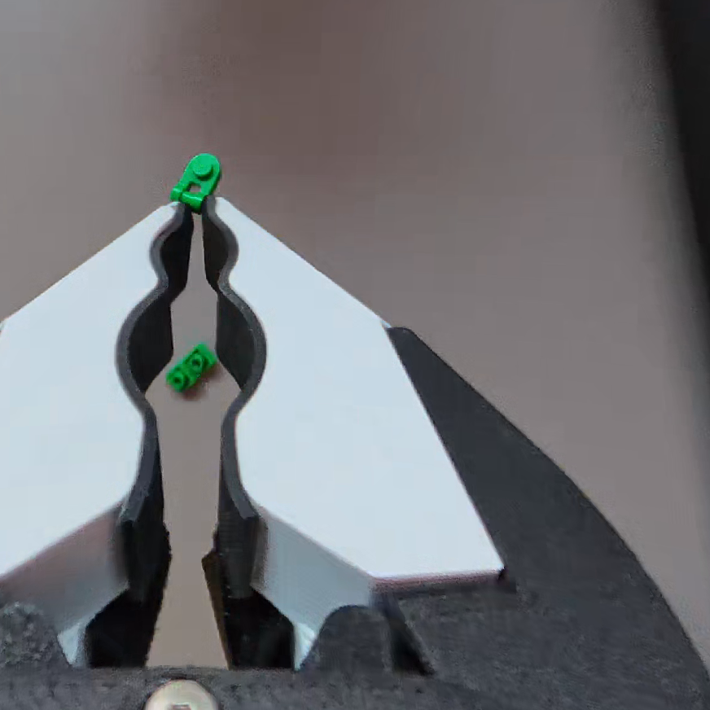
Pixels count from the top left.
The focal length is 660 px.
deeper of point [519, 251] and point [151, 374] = point [519, 251]
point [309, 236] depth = 20.7 cm
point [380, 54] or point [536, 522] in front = point [536, 522]
